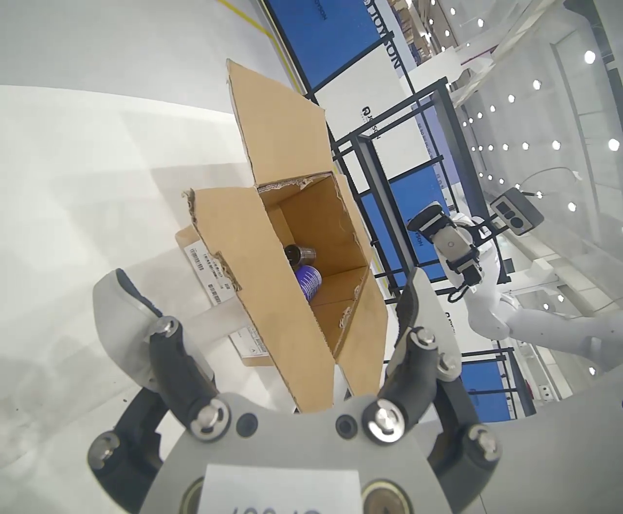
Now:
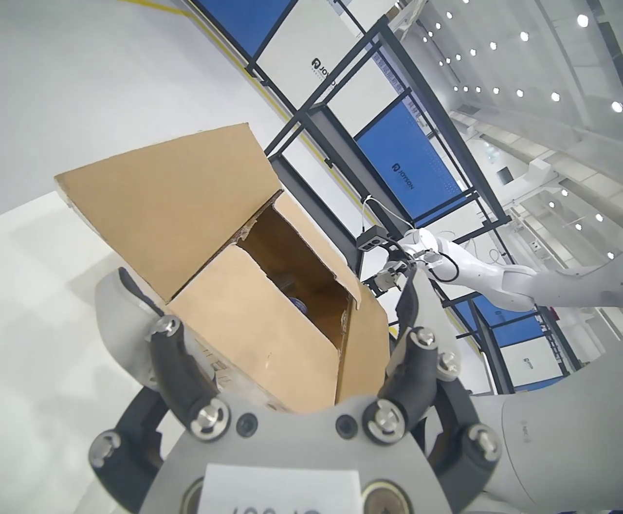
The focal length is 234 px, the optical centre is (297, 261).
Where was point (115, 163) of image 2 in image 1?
[252, 74]
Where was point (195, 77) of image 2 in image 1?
hidden
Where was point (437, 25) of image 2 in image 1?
[479, 114]
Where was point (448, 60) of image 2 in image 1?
[480, 148]
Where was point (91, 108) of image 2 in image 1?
[167, 76]
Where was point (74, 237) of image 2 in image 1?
[161, 138]
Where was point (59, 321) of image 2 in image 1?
[130, 189]
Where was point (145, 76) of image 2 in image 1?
[220, 70]
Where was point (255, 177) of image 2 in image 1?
[319, 149]
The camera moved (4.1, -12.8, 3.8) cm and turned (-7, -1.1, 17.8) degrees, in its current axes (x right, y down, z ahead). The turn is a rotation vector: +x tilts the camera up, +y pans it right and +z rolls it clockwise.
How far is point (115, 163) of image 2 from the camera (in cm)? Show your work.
Same point in image 1: (252, 74)
Lens distortion: too large to triangulate
Estimated depth ≈ 18.3 cm
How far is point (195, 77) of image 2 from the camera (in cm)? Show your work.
Same point in image 1: hidden, so can't triangulate
Estimated depth ≈ 185.7 cm
